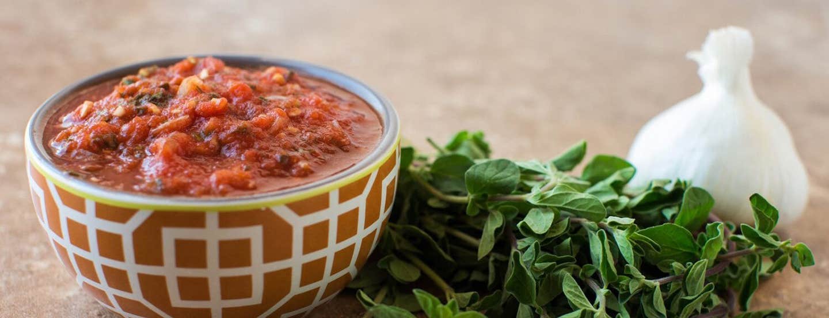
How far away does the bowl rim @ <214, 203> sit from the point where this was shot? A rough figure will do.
0.34 m.

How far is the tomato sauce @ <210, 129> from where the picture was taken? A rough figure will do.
0.37 m.

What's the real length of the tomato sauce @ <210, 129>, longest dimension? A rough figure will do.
0.11 m.

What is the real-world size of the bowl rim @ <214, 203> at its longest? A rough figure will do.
0.11 m.

